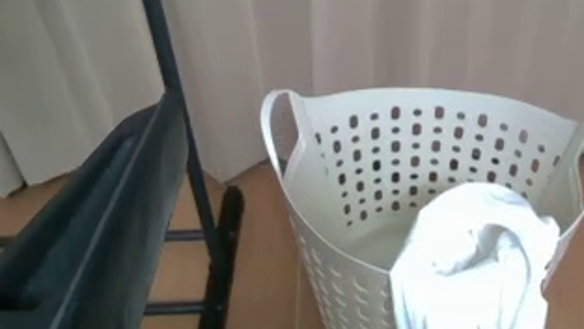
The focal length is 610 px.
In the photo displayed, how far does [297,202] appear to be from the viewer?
2.753 feet

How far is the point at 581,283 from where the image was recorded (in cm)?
101.1

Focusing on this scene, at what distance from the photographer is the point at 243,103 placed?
117.1cm

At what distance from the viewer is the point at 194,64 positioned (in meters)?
1.070

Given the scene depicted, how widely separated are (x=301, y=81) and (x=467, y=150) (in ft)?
1.100

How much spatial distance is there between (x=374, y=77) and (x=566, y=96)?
0.386 meters

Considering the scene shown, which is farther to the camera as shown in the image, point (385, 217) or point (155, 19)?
point (385, 217)

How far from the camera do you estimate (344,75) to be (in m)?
1.095

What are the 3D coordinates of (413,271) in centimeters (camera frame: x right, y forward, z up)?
(13.2, 63.8, -11.6)

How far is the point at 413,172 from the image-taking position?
1022mm

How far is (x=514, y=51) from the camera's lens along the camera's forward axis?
104.7 cm

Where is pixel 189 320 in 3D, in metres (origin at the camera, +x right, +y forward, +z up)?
(-0.166, 1.030, -0.259)

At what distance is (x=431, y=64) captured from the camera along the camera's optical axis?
1061mm

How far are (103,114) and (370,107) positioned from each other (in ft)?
1.694

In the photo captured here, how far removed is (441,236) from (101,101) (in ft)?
2.326

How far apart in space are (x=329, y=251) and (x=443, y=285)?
13.9 cm

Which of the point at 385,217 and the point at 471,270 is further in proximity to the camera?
the point at 385,217

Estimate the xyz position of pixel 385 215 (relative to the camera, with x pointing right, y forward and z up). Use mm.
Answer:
(171, 1074, -93)

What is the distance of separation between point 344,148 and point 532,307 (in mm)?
429

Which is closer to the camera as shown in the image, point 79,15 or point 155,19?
point 155,19

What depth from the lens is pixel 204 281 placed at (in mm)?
1092
